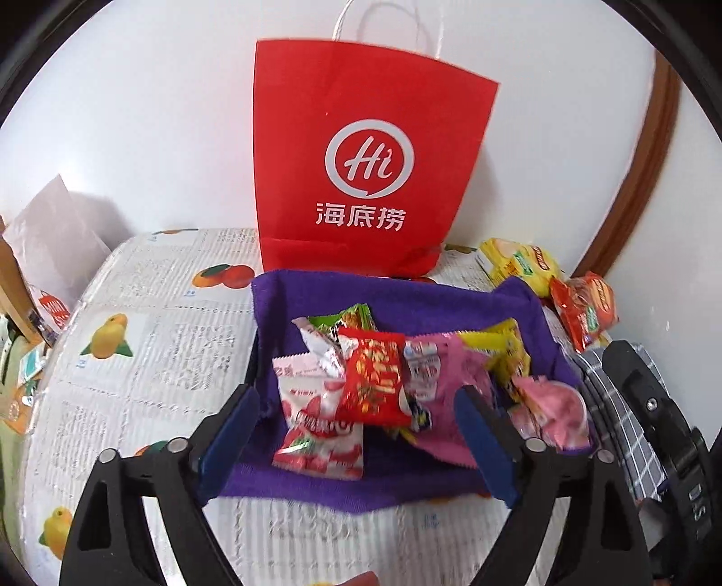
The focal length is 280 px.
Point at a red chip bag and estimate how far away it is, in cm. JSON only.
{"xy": [585, 306], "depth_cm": 31.6}
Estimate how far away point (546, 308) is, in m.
0.38
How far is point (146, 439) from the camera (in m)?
0.17
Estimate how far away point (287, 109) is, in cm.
18.8
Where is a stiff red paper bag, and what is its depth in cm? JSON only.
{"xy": [367, 137], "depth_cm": 21.5}
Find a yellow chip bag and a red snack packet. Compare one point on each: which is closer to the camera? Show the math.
Yellow chip bag: at (502, 259), depth ≈ 37.1 cm
Red snack packet: at (374, 397), depth ≈ 18.3 cm
Compare the depths: 18.3 < 37.1
Answer: red snack packet
